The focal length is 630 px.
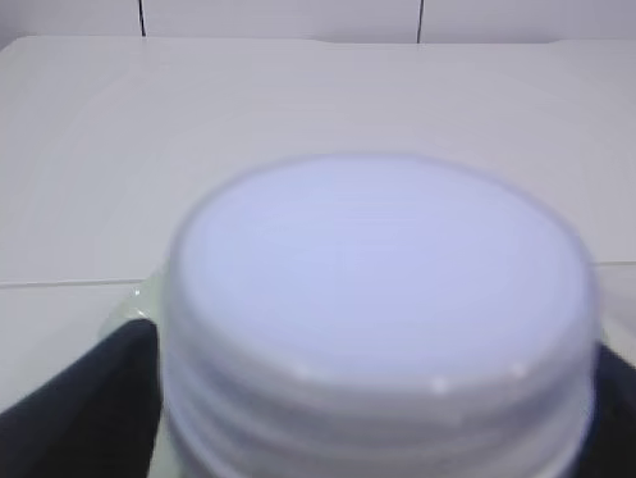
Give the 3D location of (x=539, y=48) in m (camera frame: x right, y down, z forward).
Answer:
(0.319, -0.274, 0.886)

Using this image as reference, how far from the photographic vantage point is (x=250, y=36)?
89.2 centimetres

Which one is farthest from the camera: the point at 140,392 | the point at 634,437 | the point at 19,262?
the point at 19,262

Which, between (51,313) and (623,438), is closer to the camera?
(623,438)

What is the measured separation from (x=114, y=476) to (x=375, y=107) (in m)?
0.601

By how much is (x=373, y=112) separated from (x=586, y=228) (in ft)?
0.892

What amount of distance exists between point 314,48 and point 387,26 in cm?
12.2

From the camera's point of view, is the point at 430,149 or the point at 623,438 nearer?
the point at 623,438

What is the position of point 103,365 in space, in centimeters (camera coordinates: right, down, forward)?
(-3.3, 1.9, 9.9)

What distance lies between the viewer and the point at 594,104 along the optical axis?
27.25 inches

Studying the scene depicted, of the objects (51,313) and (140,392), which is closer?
(140,392)

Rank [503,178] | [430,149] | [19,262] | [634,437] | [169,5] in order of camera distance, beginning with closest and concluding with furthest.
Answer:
1. [634,437]
2. [19,262]
3. [503,178]
4. [430,149]
5. [169,5]

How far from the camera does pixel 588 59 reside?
0.841m

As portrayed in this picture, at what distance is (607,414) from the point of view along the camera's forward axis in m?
0.091

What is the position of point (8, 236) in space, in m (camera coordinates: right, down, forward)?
(-0.210, -0.002, 0.438)

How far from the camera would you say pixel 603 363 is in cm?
9.8

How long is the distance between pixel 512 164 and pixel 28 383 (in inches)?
16.25

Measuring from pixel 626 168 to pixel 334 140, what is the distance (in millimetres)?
262

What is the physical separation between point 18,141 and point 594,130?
0.550 metres

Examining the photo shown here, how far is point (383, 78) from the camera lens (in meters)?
0.755

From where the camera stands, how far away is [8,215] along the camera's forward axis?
46.1 cm

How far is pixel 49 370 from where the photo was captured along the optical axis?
33.1cm

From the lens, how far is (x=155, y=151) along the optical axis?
559 mm
